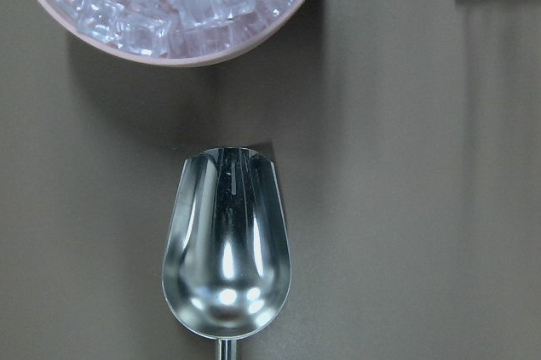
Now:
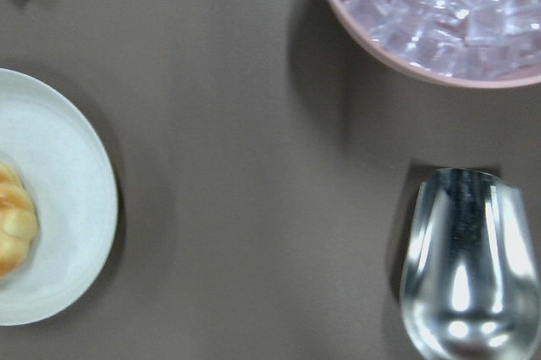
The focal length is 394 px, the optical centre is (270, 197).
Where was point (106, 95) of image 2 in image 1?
out of view
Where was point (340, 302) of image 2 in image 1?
[134, 281]
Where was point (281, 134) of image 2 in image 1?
[66, 121]
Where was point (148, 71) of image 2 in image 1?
out of view
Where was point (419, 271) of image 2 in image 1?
[186, 245]
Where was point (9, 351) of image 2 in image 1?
out of view
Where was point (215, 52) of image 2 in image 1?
out of view
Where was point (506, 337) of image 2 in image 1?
[266, 303]
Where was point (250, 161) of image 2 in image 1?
[37, 148]
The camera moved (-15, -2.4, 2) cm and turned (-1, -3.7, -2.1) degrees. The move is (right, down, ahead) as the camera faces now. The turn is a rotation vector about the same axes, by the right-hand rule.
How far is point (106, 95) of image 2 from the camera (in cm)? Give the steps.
Match in image 1: out of view, so can't triangulate
Depth: about 31.3 cm
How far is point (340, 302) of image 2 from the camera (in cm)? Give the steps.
Match in image 1: (134, 281)
Lens distortion: small
With the camera's turn undone = (134, 281) rotated by (1, 3.7, 2.1) degrees = (160, 268)
Disparity in x = 160 - 340 = -180 px
Pixels from centre = 160 - 270 = -110 px
Depth = (focal length * move right - pixels from centre * move ahead) / disparity = (394 * (-15) - (-110) * 2) / (-180) = (-5910 - (-220)) / (-180) = -5690 / (-180) = 31.6 cm
